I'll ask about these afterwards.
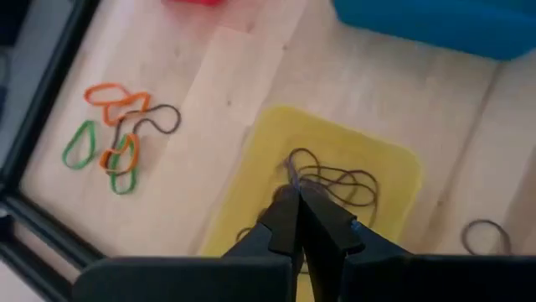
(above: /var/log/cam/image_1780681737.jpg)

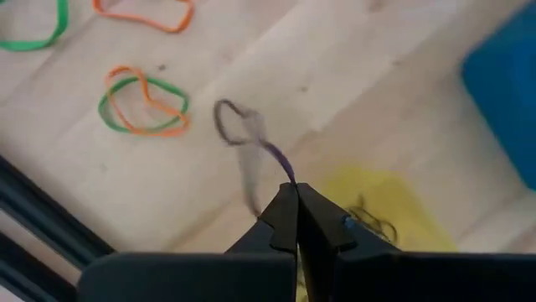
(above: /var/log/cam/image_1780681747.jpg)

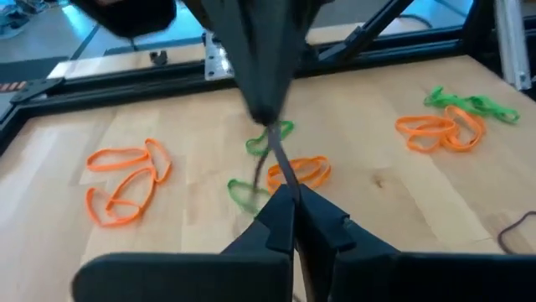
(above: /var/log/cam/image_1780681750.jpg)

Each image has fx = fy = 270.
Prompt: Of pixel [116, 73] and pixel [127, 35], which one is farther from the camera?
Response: pixel [116, 73]

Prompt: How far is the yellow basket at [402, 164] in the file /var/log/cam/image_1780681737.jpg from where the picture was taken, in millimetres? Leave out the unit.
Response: 239

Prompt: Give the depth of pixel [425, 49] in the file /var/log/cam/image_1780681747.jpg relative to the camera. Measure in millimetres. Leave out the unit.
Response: 239

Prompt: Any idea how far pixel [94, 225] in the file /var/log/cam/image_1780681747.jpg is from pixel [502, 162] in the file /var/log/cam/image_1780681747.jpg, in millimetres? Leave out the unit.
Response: 396

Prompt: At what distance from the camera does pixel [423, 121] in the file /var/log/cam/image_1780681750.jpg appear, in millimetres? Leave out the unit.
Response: 350

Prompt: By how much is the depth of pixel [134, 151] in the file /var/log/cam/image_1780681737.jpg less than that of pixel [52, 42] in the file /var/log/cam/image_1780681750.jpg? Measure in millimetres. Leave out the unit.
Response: 2125

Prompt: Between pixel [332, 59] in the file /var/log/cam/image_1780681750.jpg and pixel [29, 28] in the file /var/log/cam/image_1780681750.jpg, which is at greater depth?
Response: pixel [29, 28] in the file /var/log/cam/image_1780681750.jpg

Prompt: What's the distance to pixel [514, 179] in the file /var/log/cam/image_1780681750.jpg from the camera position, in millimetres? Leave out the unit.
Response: 280

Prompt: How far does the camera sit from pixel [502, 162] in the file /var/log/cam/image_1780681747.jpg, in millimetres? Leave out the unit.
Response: 271

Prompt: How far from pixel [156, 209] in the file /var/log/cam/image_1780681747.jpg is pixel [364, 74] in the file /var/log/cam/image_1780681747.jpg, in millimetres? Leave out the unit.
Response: 221

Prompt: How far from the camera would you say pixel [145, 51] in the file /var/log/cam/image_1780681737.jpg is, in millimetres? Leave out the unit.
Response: 347

